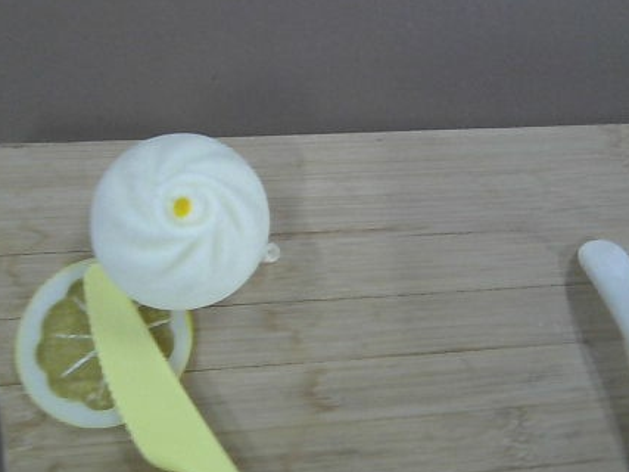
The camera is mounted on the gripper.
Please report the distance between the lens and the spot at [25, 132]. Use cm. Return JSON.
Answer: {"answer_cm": 26.0}
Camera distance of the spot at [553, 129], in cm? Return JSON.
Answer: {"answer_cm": 27.4}
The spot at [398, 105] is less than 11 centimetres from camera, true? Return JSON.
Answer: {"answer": false}
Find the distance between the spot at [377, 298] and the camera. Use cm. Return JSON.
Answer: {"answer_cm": 25.7}
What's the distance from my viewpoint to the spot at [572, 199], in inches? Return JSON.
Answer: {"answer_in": 10.7}
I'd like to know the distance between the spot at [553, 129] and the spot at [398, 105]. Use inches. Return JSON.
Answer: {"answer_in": 2.5}
